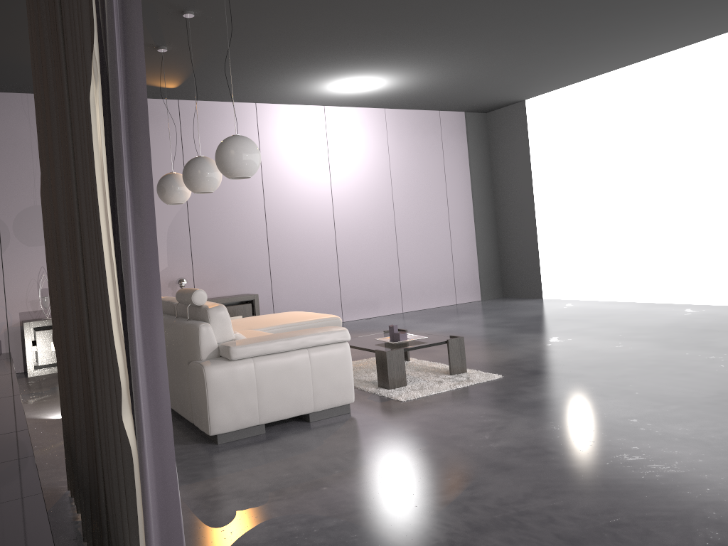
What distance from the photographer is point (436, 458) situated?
2984 mm

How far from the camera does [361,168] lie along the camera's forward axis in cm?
896

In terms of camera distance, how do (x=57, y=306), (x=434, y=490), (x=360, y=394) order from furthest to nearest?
(x=360, y=394) → (x=57, y=306) → (x=434, y=490)

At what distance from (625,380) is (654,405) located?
618 mm

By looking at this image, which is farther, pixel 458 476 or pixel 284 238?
pixel 284 238

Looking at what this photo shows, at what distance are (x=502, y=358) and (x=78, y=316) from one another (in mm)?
3776

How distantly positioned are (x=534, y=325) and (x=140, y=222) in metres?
5.72

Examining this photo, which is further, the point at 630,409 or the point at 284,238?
the point at 284,238

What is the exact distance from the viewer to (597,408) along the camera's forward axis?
3562mm

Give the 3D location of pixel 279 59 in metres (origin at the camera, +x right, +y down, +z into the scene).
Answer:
(-0.86, -1.86, 6.43)

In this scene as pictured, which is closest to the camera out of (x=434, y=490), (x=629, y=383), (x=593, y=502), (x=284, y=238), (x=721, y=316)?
(x=593, y=502)

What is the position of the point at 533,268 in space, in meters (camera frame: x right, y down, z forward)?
(2.58, 0.40, 9.59)

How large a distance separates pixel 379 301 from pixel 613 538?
22.8ft

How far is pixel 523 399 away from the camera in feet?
12.8

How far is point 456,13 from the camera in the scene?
5.54 meters

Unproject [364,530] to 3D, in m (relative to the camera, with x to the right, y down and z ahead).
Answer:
(0.00, 1.05, 2.29)

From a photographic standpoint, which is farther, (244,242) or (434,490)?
(244,242)

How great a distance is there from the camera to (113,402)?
5.01ft

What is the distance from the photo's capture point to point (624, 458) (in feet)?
9.10

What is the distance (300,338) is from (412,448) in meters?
0.97

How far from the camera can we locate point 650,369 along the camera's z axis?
4.38 metres

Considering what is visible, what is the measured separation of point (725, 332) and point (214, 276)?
5.53m

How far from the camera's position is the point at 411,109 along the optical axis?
9441mm
